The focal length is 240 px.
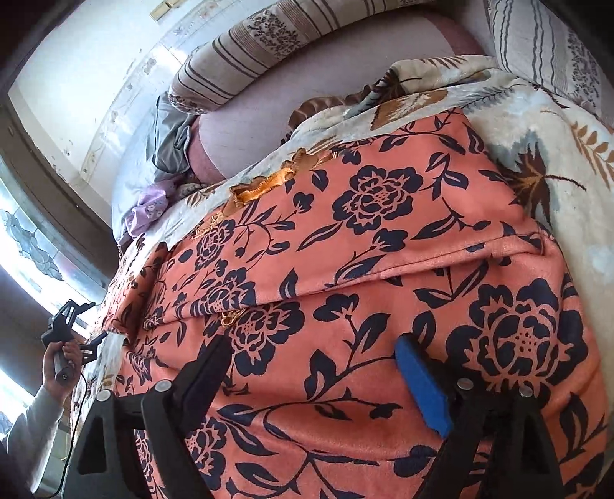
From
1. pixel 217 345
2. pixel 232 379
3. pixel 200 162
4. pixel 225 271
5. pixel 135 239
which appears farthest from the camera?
pixel 135 239

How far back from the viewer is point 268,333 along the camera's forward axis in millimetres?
151

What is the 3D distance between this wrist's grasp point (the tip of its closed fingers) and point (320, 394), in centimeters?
3.4

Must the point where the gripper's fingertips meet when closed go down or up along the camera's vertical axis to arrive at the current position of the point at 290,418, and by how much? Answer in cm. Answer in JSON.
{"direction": "down", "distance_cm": 2.9}

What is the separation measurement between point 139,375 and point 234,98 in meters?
0.556

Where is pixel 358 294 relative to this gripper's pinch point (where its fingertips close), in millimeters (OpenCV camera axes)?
(26, -23, 6)

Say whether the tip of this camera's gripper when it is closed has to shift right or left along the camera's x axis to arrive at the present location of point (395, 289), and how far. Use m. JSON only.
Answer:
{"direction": "right", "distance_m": 0.045}

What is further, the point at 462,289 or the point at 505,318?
the point at 462,289

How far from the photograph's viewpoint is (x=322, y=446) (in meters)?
0.073

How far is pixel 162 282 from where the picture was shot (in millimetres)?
293

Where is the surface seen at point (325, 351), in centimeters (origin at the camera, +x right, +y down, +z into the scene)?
(0.8, 4.4, 12.4)

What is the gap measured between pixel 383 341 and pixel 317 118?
42.1 centimetres

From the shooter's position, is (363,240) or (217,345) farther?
(363,240)

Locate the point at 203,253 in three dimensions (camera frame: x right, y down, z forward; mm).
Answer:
(-129, -20, 261)

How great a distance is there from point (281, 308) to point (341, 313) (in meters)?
0.046

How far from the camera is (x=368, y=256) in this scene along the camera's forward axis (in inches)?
5.40

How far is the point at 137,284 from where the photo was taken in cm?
29.0

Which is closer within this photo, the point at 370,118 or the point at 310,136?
the point at 370,118

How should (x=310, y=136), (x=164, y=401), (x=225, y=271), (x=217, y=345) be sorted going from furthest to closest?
(x=310, y=136) → (x=225, y=271) → (x=217, y=345) → (x=164, y=401)

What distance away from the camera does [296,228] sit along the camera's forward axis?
191mm

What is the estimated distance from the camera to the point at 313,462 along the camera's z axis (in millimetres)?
83

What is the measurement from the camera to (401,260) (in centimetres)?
12.4

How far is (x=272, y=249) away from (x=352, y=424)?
0.474 ft

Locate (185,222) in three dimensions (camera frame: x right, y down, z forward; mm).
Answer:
(-283, -106, 467)

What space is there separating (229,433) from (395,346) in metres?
0.109

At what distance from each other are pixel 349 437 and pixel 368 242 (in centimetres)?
11.1

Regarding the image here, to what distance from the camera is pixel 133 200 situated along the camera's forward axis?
1.936 feet
